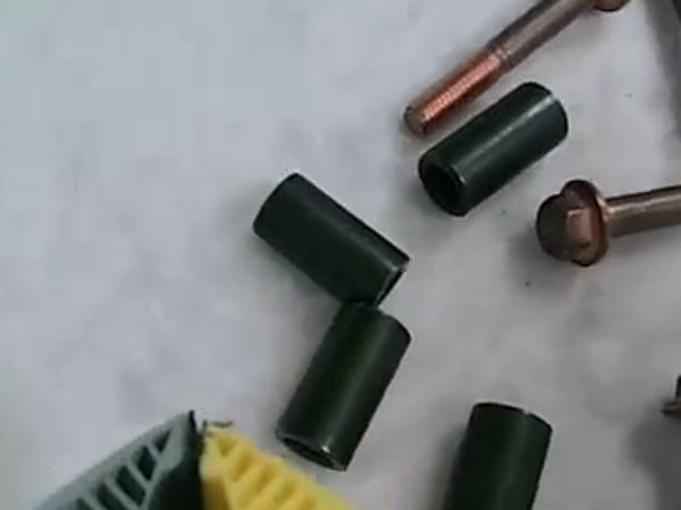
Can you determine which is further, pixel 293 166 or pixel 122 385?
pixel 293 166

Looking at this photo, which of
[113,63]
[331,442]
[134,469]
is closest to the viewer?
[134,469]

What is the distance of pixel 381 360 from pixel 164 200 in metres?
0.068

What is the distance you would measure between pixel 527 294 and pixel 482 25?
7.6cm

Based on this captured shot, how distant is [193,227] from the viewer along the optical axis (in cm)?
20.9

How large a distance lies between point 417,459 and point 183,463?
0.287 feet

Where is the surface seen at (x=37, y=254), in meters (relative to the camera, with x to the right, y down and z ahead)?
(-0.073, 0.000, 0.202)

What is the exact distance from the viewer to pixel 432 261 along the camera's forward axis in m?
0.212

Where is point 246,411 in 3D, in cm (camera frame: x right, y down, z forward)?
(-2.1, 3.6, 19.3)

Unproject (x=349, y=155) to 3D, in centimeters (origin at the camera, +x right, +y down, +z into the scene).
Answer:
(0.2, -2.5, 22.0)

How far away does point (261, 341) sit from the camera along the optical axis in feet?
0.655

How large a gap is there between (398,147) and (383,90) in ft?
0.056

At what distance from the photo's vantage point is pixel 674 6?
245 millimetres

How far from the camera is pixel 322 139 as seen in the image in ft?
0.725

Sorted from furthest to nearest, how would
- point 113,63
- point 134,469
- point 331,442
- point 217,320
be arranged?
point 113,63
point 217,320
point 331,442
point 134,469

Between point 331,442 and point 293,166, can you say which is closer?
point 331,442

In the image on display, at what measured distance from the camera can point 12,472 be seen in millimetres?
182

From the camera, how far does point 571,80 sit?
23.4 cm

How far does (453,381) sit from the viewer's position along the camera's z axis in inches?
7.90

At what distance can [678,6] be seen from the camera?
0.240m

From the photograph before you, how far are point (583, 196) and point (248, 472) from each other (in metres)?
0.119

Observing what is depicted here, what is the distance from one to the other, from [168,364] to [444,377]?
0.064m
